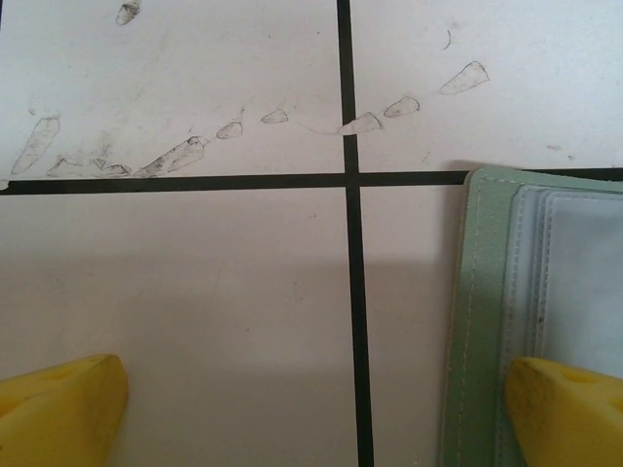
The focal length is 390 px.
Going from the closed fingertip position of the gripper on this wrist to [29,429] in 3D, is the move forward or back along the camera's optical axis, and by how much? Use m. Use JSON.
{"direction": "back", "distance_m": 0.030}

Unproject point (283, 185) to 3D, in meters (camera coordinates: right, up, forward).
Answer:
(-0.007, 0.014, 0.105)

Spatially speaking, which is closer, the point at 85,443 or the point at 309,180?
the point at 85,443

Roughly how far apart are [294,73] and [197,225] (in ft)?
0.167

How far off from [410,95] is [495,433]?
0.092 meters

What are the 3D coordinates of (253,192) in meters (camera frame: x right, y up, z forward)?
(-0.015, 0.012, 0.104)

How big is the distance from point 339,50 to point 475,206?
0.193 feet

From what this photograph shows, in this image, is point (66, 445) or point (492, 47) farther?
point (492, 47)

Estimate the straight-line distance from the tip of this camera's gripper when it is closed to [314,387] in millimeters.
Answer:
6

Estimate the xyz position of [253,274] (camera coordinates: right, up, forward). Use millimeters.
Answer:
(-15, -10, 101)

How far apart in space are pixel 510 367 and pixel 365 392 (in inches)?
1.46

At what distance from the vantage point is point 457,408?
9.7cm

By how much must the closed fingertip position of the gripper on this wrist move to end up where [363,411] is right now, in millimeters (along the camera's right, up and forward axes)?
(12, -10, 4)

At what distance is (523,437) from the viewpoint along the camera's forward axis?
3.45 inches

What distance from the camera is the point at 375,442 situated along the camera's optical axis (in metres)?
0.097

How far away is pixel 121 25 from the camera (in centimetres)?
11.0

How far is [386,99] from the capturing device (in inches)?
4.30

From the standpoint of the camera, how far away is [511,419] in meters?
0.093

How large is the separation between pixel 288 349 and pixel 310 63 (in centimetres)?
8.0

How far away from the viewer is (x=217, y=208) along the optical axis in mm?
103

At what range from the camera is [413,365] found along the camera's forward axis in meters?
0.099

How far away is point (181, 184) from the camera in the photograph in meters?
0.104

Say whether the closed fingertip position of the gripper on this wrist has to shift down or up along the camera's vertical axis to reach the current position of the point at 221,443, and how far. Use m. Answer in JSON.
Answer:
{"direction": "down", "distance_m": 0.018}

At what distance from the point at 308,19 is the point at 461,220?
7.3cm
